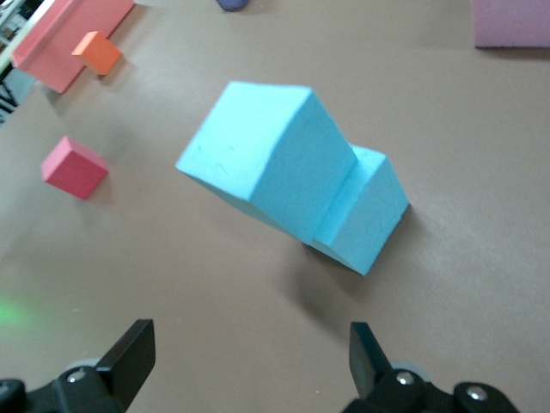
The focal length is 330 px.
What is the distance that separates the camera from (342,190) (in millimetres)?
192

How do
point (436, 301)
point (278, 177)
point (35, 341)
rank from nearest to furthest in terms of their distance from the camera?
point (278, 177)
point (436, 301)
point (35, 341)

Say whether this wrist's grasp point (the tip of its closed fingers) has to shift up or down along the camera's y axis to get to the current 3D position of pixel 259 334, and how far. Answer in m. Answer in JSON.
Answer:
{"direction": "down", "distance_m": 0.034}

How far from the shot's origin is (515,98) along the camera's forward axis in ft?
0.731

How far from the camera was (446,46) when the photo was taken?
272mm

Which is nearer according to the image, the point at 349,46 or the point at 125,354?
the point at 125,354

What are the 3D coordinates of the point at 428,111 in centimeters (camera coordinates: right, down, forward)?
(11.6, -7.4, 25.4)

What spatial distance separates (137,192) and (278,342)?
29.4 cm

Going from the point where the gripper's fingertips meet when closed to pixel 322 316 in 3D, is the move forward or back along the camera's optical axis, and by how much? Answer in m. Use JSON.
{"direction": "forward", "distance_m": 0.063}

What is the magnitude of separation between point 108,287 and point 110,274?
16 millimetres

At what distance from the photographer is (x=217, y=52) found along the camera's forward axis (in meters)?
0.486

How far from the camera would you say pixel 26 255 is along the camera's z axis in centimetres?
53.5

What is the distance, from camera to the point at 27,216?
607 mm

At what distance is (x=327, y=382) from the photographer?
0.204 meters

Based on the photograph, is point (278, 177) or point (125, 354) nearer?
point (125, 354)

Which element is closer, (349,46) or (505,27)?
(505,27)

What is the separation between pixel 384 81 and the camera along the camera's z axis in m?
0.291

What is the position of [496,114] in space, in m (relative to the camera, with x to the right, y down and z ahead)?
(0.150, -0.064, 0.225)

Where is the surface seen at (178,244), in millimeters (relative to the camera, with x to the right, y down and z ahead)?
(-102, 38, 342)

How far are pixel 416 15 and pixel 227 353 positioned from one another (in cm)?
33.9

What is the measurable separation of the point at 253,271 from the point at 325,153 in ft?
0.458

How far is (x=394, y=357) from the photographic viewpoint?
0.631ft

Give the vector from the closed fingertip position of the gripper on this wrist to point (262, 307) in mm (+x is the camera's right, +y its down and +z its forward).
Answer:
(0, 17, 91)

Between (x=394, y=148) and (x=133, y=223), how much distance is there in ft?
1.023

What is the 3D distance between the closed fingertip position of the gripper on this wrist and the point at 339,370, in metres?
0.075

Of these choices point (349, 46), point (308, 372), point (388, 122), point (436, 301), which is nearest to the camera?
point (436, 301)

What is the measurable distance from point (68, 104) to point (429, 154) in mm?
836
